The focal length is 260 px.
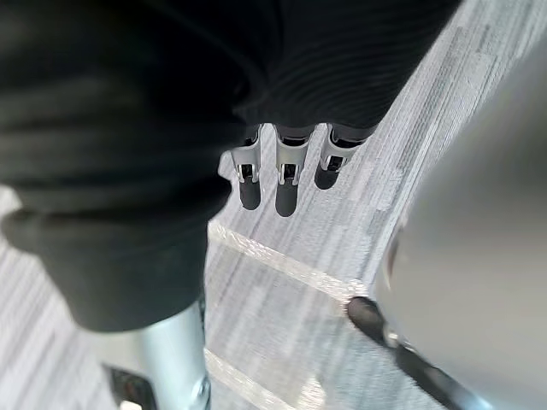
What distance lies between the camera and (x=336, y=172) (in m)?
0.159

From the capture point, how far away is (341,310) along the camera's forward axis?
20.44 inches

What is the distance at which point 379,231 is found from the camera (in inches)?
21.15

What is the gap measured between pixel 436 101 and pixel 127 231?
0.721 m

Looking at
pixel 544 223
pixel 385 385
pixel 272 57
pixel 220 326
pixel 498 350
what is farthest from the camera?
pixel 220 326

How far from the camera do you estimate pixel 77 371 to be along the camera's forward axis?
2.135ft

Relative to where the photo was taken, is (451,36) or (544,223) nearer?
(544,223)

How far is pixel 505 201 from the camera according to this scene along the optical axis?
0.092 metres

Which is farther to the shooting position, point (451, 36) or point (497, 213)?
point (451, 36)

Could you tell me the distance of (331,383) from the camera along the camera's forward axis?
49.2 cm

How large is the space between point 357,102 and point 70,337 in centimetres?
90.0

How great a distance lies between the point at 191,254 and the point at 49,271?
0.027 metres

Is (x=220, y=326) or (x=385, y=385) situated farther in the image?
(x=220, y=326)

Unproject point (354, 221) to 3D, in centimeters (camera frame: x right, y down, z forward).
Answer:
(19.0, 1.5, 55.7)

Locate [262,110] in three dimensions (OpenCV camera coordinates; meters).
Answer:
(-0.001, -0.028, 0.069)

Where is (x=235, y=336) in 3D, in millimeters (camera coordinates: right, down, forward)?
(-68, 267, 562)

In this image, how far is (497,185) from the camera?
0.093 m

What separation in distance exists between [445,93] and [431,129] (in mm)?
97

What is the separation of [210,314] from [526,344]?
22.56 inches

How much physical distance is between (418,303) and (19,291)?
108.4 cm

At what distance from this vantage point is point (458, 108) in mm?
563

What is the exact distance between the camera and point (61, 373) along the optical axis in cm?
66.3

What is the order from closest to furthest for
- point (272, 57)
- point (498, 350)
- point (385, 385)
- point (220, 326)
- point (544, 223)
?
1. point (272, 57)
2. point (544, 223)
3. point (498, 350)
4. point (385, 385)
5. point (220, 326)
